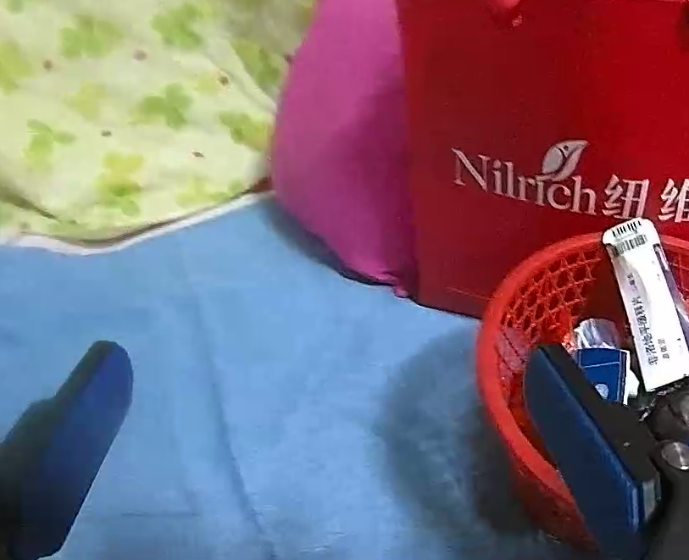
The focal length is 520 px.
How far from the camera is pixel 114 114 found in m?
0.924

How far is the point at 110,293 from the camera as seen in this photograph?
68.2 centimetres

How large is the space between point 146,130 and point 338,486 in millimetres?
800

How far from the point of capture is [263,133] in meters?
0.974

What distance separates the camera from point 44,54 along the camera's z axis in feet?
2.782

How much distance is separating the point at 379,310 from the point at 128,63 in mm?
751

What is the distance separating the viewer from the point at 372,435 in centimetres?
43.5

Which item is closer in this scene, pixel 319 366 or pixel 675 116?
pixel 675 116

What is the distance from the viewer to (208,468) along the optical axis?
0.423 metres

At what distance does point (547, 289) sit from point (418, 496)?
0.186 meters

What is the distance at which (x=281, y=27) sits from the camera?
0.853 m

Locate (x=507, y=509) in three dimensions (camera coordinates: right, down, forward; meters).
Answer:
(0.122, 0.177, 0.352)

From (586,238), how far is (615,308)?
0.243 feet

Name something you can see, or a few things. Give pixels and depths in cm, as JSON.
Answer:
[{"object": "red paper bag", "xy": [606, 132], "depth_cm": 32.9}, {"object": "long white box", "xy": [652, 310], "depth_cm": 32.4}, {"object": "magenta cushion", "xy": [343, 149], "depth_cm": 56.6}, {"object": "blue towel", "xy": [191, 386], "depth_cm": 51.2}]

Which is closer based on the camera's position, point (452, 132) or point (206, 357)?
point (452, 132)

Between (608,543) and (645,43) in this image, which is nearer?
(608,543)

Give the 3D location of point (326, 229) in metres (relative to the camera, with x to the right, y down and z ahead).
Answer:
(-0.022, -0.062, 0.632)

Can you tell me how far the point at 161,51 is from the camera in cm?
93.6
